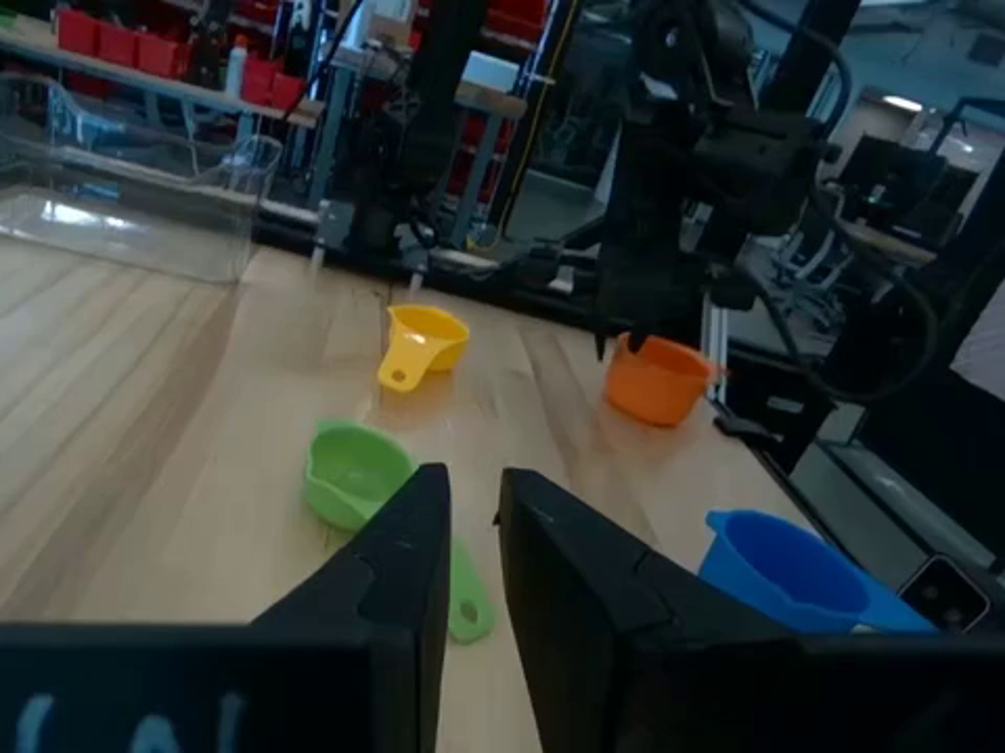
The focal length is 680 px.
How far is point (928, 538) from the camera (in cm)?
269.8
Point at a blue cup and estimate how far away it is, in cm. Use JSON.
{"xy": [821, 576], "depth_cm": 37.7}
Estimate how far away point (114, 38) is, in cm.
274.2
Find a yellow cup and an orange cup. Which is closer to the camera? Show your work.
Yellow cup: pixel (430, 335), depth ≈ 52.4 cm
Orange cup: pixel (658, 377), depth ≈ 58.0 cm
Comparison: 52.4 < 58.0
Closer: yellow cup
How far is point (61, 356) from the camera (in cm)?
42.1
